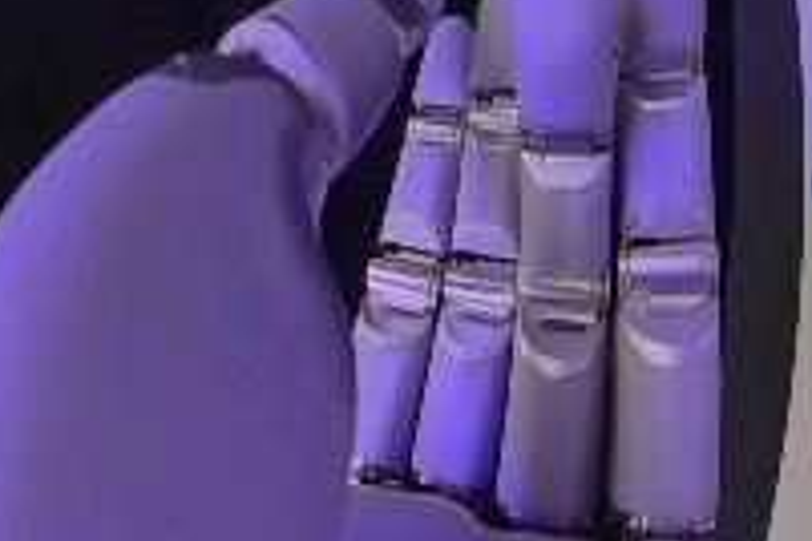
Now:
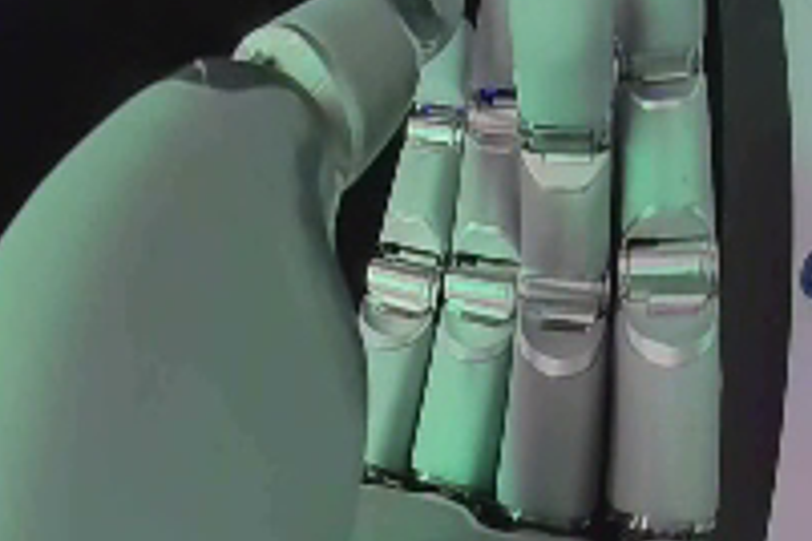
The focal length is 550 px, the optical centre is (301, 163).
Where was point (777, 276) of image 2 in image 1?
[789, 189]
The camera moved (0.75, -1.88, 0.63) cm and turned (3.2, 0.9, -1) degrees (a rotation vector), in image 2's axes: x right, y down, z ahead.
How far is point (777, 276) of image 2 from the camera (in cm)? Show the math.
In image 1: (789, 189)
Lens distortion: too large to triangulate
Depth by eye ≈ 21.6 cm
